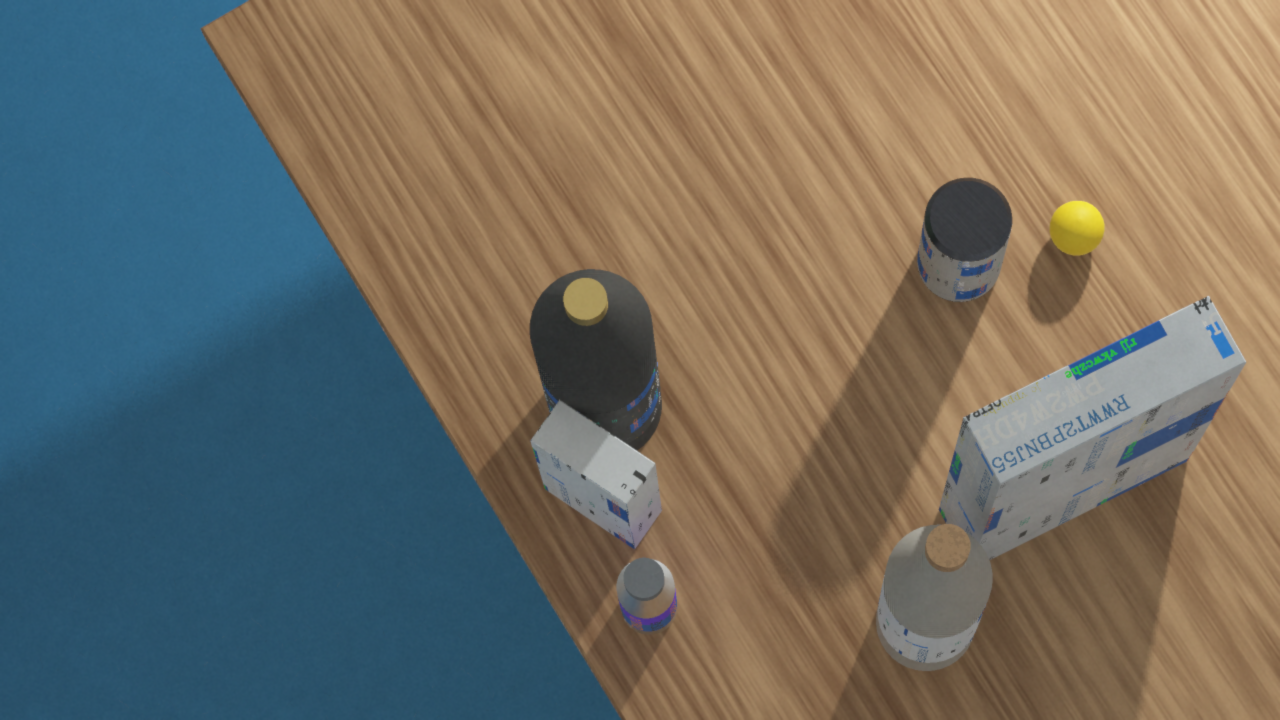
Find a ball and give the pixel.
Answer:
(1076, 228)

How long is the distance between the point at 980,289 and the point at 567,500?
1.181 ft

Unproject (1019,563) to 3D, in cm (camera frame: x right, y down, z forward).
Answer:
(29.2, 15.6, 246.3)

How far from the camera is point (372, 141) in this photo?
2567mm

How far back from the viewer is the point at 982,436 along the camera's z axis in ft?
7.131

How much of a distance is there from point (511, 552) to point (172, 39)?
0.689m

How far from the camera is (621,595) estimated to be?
237.5 cm

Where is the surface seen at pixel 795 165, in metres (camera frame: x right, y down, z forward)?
(0.124, -0.155, 2.550)

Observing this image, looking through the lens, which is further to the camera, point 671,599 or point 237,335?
point 237,335

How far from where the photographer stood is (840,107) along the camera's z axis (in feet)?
8.400

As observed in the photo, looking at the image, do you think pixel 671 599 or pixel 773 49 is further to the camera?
pixel 773 49

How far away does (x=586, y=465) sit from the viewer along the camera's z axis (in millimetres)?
2322

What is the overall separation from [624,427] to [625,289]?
0.169 meters

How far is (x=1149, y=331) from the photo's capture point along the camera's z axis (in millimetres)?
2188

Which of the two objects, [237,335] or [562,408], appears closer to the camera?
[562,408]

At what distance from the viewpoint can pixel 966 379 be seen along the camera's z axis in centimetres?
250.1

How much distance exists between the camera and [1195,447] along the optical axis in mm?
2431

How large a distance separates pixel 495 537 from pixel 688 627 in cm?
92.5

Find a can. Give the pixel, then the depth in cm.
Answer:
(964,239), 240.2 cm
